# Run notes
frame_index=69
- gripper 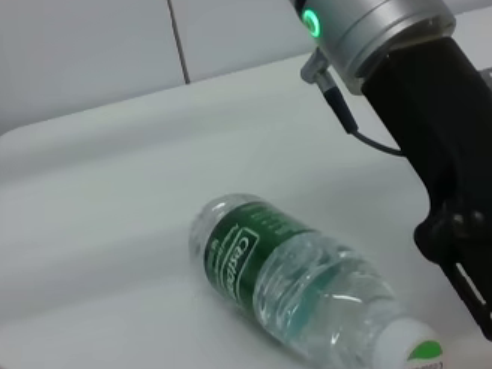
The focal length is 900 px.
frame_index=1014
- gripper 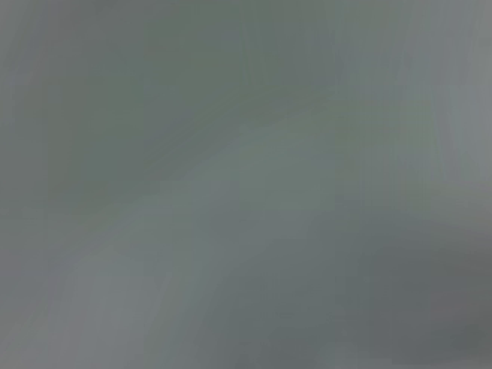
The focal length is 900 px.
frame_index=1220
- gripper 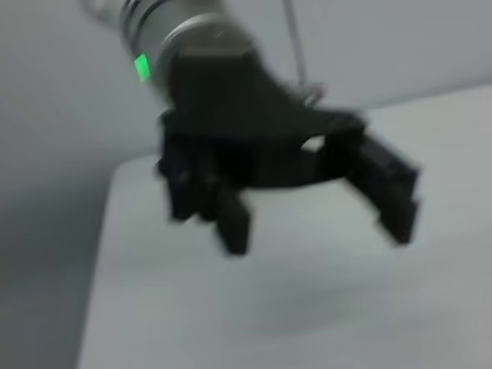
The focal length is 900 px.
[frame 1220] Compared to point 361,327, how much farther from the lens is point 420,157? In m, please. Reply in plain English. Measured from the camera, point 420,157 sits behind point 361,327 by 0.224 metres.
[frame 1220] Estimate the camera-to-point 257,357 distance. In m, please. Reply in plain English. Relative to the camera, point 257,357 sits at a depth of 0.504 metres.
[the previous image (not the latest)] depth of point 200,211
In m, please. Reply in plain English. The camera is separated from point 200,211 by 0.233 metres.
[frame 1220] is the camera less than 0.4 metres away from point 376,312 No
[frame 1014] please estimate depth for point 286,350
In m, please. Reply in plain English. The z-distance from the camera to point 286,350 is 0.226 metres.
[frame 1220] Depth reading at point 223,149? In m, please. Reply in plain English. Measured from the camera, point 223,149 is 0.430 metres away.
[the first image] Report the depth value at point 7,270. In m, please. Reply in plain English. Point 7,270 has a depth from the camera of 0.635 metres.
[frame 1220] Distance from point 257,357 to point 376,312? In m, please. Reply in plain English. The segment joining point 376,312 and point 257,357 has a length of 0.075 metres.
